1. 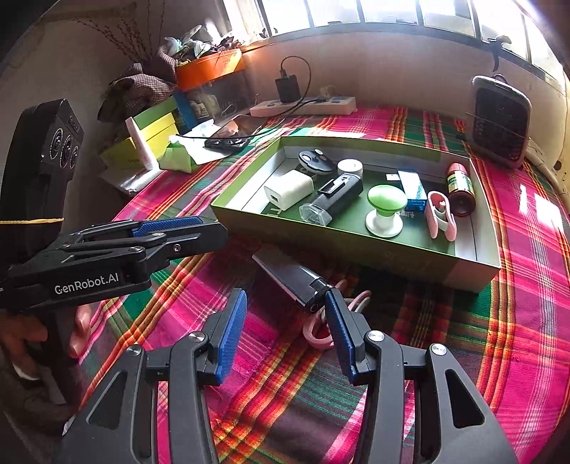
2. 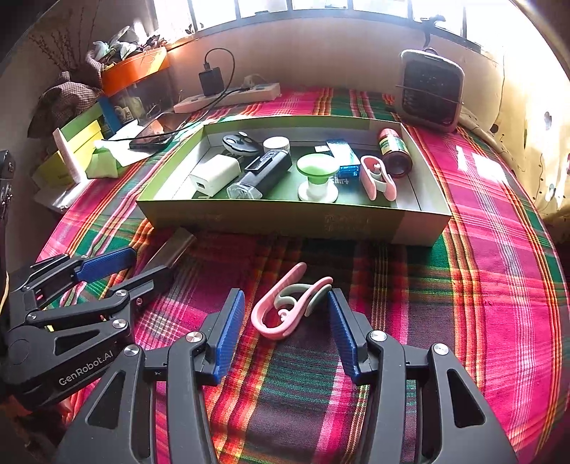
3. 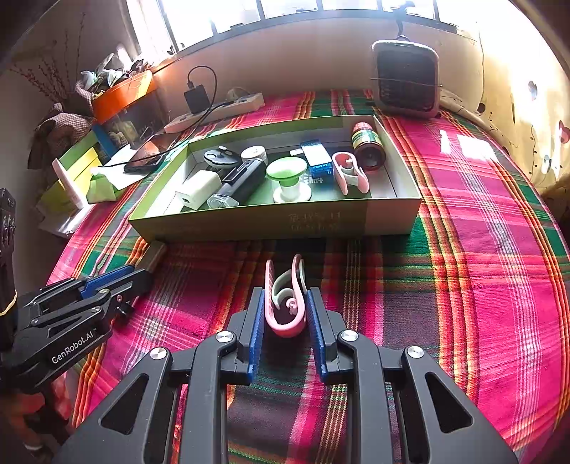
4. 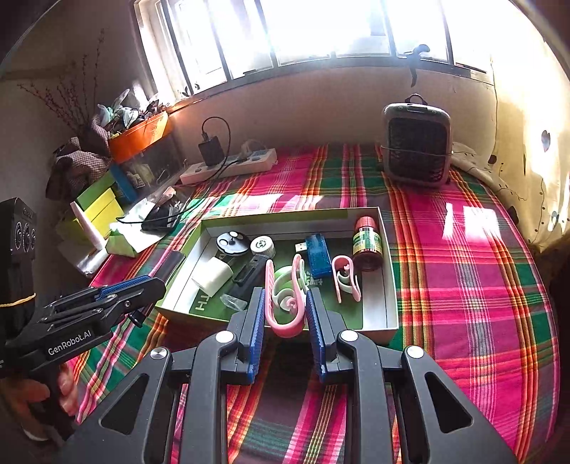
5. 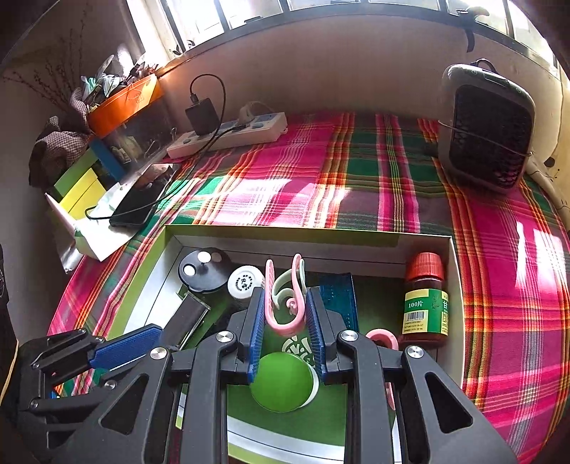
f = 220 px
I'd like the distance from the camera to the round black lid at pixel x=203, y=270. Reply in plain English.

From the viewpoint of this photo, the round black lid at pixel x=203, y=270 is 167 mm away.

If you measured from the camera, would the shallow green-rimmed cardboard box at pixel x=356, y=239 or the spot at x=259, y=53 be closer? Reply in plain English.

Of the shallow green-rimmed cardboard box at pixel x=356, y=239 and the spot at x=259, y=53, nearest the camera position is the shallow green-rimmed cardboard box at pixel x=356, y=239.

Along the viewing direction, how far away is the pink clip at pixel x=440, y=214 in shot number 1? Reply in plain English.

Along the camera's viewing axis, the pink clip at pixel x=440, y=214 in shot number 1 is 156 mm out.

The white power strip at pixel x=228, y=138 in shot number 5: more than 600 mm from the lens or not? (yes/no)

no

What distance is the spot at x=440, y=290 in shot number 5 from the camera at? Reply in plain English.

Seen from the camera, the spot at x=440, y=290 in shot number 5 lies at a depth of 100 mm.

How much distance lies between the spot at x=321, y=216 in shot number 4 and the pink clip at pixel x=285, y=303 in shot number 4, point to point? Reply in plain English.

distance from the spot at x=321, y=216 in shot number 4 to the pink clip at pixel x=285, y=303 in shot number 4 is roughly 162 mm

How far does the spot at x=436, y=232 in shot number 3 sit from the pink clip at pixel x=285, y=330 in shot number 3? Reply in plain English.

The straight-line distance between the pink clip at pixel x=285, y=330 in shot number 3 and the spot at x=436, y=232 in shot number 3 is 132 mm.

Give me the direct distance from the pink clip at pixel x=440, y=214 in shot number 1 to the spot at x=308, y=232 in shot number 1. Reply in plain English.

The straight-line distance between the pink clip at pixel x=440, y=214 in shot number 1 and the spot at x=308, y=232 in shot number 1 is 121 mm.

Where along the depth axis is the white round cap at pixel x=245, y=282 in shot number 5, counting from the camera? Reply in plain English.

Relative to the camera, the white round cap at pixel x=245, y=282 in shot number 5 sits at a depth of 150 mm.

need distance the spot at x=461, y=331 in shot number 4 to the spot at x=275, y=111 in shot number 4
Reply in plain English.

The real-world distance between the spot at x=461, y=331 in shot number 4 and the spot at x=275, y=111 in shot number 4 is approximately 568 mm.

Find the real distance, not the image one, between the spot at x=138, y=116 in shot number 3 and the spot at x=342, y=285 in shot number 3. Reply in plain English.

The actual distance between the spot at x=138, y=116 in shot number 3 and the spot at x=342, y=285 in shot number 3 is close to 710 mm.

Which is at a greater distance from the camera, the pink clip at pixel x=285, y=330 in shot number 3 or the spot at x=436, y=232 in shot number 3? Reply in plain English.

In terms of distance to the camera, between the pink clip at pixel x=285, y=330 in shot number 3 and the spot at x=436, y=232 in shot number 3 the larger belongs to the spot at x=436, y=232 in shot number 3.

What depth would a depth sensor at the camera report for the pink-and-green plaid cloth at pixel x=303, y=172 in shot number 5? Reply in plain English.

The camera depth at the pink-and-green plaid cloth at pixel x=303, y=172 in shot number 5 is 254 mm.

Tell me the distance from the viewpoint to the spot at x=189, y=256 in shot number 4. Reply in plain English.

From where the picture was taken, the spot at x=189, y=256 in shot number 4 is about 279 mm away.

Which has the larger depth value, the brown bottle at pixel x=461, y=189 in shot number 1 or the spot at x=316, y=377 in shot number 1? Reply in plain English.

Of the brown bottle at pixel x=461, y=189 in shot number 1 and the spot at x=316, y=377 in shot number 1, the one sitting further away is the brown bottle at pixel x=461, y=189 in shot number 1.

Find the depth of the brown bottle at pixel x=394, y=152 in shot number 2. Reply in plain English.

The distance between the lens and the brown bottle at pixel x=394, y=152 in shot number 2 is 169 mm.

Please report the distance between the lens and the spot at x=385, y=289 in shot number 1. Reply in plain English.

The distance between the lens and the spot at x=385, y=289 in shot number 1 is 143 mm.

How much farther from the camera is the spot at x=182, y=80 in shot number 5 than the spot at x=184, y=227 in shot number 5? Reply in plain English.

The spot at x=182, y=80 in shot number 5 sits deeper in the scene than the spot at x=184, y=227 in shot number 5, by 218 mm.

